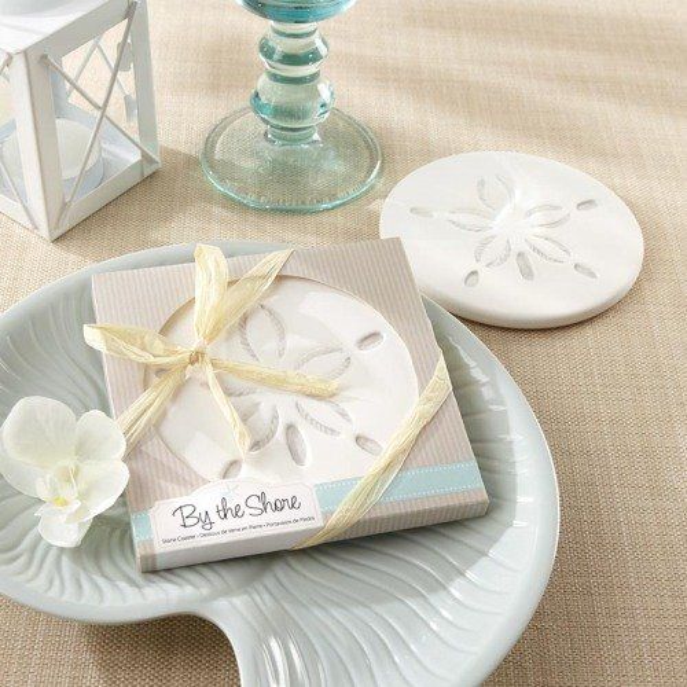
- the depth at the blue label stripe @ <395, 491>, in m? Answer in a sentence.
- It's roughly 0.537m from the lens.
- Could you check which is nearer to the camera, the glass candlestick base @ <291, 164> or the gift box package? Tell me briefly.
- The gift box package.
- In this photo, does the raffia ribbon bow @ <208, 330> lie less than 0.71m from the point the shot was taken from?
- Yes
